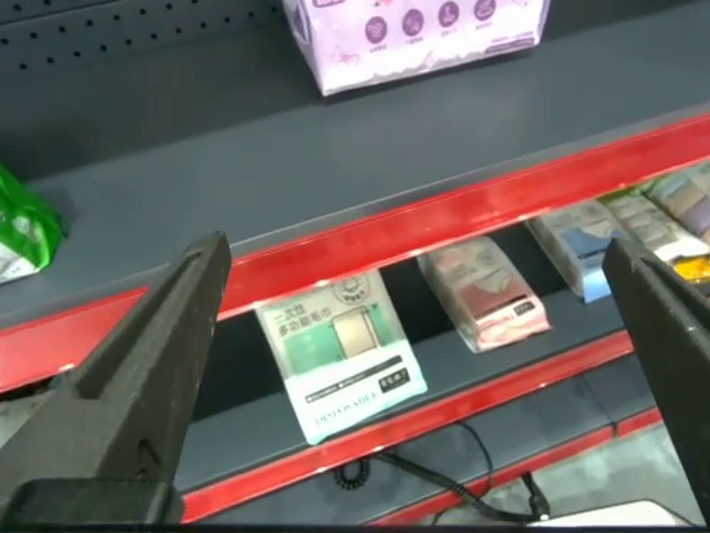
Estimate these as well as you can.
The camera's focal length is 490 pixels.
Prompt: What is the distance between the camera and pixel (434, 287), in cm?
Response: roughly 79 cm

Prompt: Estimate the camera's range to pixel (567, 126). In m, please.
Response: roughly 0.37 m

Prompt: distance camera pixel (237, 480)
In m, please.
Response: roughly 0.69 m

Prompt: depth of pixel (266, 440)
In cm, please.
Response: roughly 71 cm

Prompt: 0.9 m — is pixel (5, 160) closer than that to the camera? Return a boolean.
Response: true

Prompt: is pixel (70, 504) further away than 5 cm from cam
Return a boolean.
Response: true

